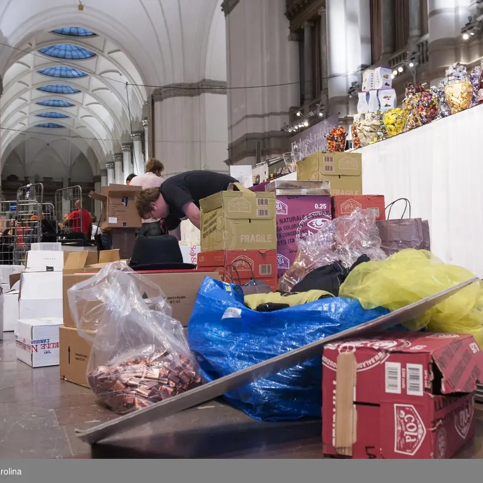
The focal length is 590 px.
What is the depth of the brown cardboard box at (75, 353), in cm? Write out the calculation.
Opposite edges: (75, 327), (75, 384)
Physical size ≈ 28.4 cm
Apparent size = 384 − 327 = 57 px
Depth = focal length × physical size / apparent size = 590 × 28.4 / 57 = 294.0 cm
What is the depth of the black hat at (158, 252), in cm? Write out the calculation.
Opposite edges: (129, 266), (195, 265)
Physical size ≈ 38.9 cm
Apparent size = √((195 − 129)² + (266 − 265)²) = 66 px
Depth = focal length × physical size / apparent size = 590 × 38.9 / 66 = 347.7 cm
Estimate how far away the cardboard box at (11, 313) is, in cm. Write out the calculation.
Opposite edges: (11, 290), (10, 331)
Physical size ≈ 39.0 cm
Apparent size = √((11 − 10)² + (331 − 290)²) = 41 px
Depth = focal length × physical size / apparent size = 590 × 39.0 / 41 = 561.2 cm
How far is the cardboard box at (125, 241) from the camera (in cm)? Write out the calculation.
Opposite edges: (124, 227), (124, 259)
Physical size ≈ 37.2 cm
Apparent size = 259 − 227 = 32 px
Depth = focal length × physical size / apparent size = 590 × 37.2 / 32 = 685.9 cm
